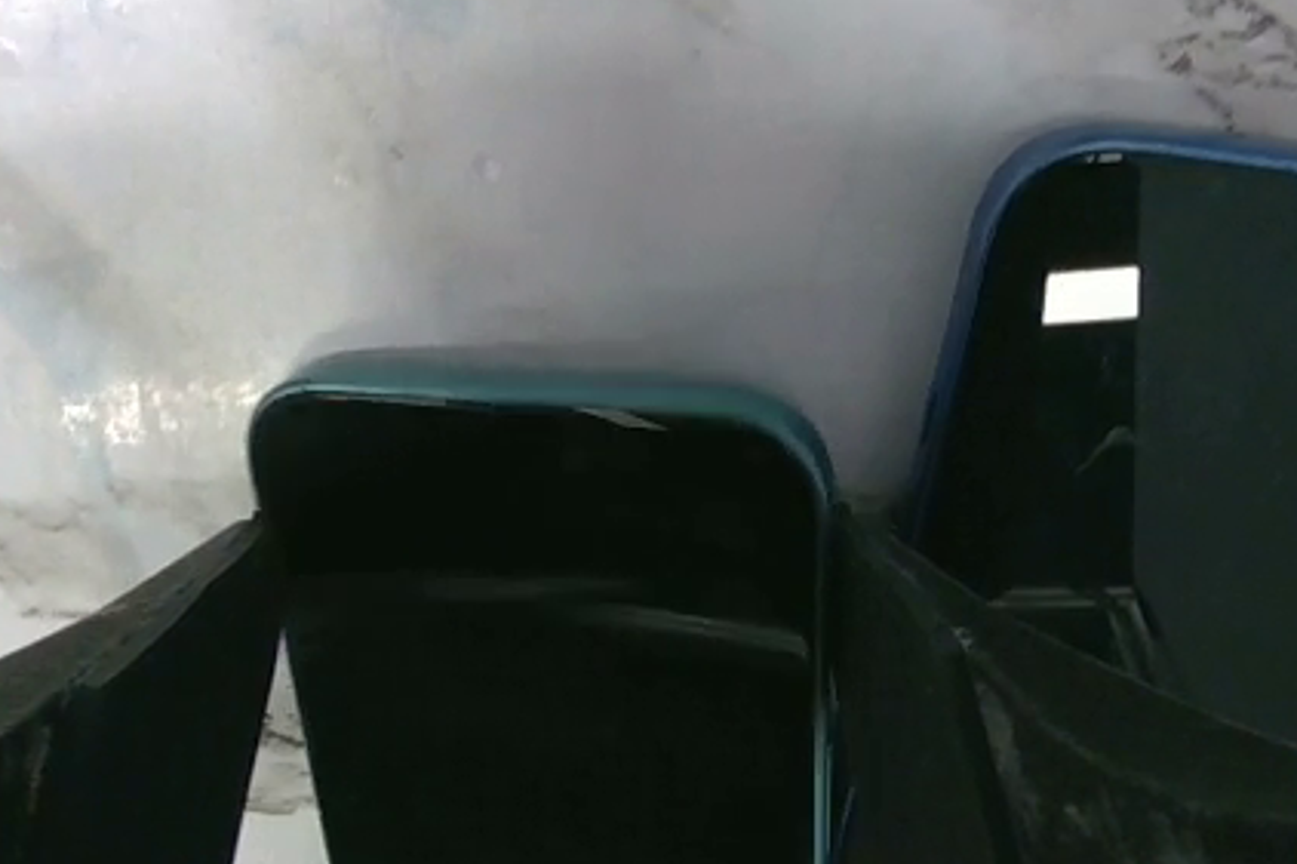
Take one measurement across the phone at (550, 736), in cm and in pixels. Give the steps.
True size ≈ 6.8 cm
Edge pixels: (308, 736), (825, 736)
Apparent size = 825 − 308 = 517 px
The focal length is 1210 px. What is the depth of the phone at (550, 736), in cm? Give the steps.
Depth = focal length × true size ÷ apparent size = 1210 × 6.8 ÷ 517 = 15.9 cm
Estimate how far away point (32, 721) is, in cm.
8.8
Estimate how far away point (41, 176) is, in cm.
14.4
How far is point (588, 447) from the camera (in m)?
0.137
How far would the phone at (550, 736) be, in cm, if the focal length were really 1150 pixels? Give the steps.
Depth = focal length × true size ÷ apparent size = 1150 × 6.8 ÷ 517 = 15.1 cm
